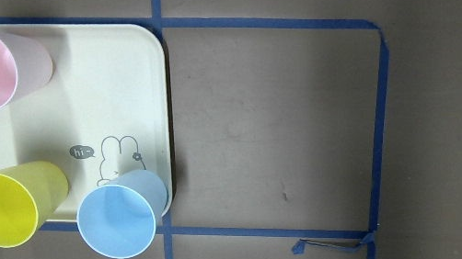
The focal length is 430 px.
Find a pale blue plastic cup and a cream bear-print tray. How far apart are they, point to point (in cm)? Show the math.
Pale blue plastic cup: pixel (120, 213), depth: about 45.4 cm
Cream bear-print tray: pixel (97, 121), depth: about 46.8 cm
Offset in the image plane: about 10.3 cm
Depth offset = 46.8 - 45.4 = 1.4 cm
Total distance = sqrt(offset in the image plane^2 + depth offset^2) = sqrt(10.3^2 + 1.4^2) = 10.4 cm
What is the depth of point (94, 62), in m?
0.453
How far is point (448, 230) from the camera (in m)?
0.489
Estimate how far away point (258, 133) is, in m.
0.468
